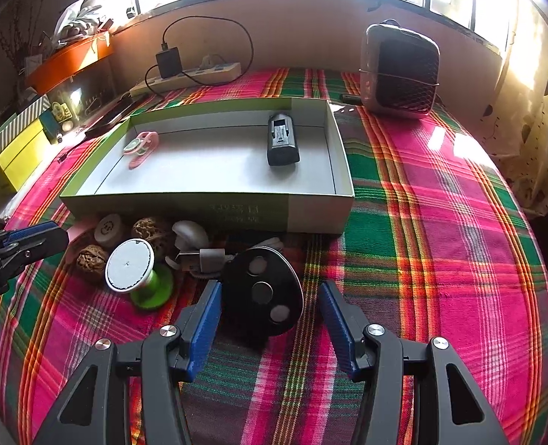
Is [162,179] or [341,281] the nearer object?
[341,281]

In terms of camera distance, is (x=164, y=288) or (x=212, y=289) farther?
(x=164, y=288)

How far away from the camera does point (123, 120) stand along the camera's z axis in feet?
1.01

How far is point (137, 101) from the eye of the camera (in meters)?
0.35

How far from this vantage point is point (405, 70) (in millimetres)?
205

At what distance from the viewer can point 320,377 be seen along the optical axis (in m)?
0.09

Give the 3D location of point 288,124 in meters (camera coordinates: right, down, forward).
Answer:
(0.013, -0.090, 0.198)

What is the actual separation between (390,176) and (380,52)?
164mm

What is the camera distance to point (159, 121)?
9.27 inches

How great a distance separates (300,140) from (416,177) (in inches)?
4.68

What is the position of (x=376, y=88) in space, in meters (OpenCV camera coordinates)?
(0.128, -0.168, 0.233)

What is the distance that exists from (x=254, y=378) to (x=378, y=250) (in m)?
0.11

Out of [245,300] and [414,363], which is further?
[245,300]

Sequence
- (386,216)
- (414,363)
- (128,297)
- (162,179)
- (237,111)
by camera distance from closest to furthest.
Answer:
(414,363) → (128,297) → (386,216) → (162,179) → (237,111)

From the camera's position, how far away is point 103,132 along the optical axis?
0.955ft

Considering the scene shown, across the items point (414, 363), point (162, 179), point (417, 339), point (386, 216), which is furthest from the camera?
point (162, 179)

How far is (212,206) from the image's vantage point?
133 millimetres

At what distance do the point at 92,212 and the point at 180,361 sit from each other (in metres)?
0.16

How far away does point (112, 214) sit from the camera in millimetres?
145

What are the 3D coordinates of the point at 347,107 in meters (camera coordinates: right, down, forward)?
(0.102, -0.159, 0.279)

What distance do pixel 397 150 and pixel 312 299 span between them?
184mm

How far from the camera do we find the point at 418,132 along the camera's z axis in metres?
0.25

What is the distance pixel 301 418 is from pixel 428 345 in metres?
0.07
